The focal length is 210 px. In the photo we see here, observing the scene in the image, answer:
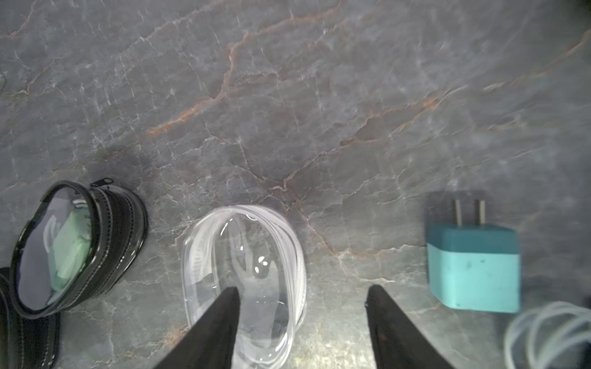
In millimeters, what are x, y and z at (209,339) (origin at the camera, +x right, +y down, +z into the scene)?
(-29, 48, 68)

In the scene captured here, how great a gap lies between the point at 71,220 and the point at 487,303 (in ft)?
0.962

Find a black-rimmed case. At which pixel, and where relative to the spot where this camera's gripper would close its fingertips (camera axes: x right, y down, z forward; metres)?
[74, 245], offset (-0.166, -0.006, 0.059)

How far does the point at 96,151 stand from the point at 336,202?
0.232 meters

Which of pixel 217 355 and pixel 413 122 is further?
pixel 413 122

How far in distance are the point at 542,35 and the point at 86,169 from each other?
0.391 meters

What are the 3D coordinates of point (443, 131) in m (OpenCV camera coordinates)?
(0.107, -0.035, 0.154)

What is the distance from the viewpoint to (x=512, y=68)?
0.149 metres

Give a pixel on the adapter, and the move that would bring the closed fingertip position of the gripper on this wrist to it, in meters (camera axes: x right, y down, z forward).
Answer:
[473, 264], offset (0.104, -0.004, 0.028)

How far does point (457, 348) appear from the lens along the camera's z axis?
145 mm

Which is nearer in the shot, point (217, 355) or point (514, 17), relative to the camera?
point (217, 355)

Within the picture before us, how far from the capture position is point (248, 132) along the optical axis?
0.177 m

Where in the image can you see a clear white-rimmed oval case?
(243, 280)

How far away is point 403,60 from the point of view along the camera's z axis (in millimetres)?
161

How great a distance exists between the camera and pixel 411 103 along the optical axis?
0.158m

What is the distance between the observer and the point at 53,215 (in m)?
0.162

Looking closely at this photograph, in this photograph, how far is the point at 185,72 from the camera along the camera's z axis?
0.189 meters

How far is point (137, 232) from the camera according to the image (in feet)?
0.583

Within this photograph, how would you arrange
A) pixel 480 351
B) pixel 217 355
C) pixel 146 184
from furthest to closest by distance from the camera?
pixel 146 184, pixel 480 351, pixel 217 355

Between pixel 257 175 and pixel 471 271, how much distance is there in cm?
15.5
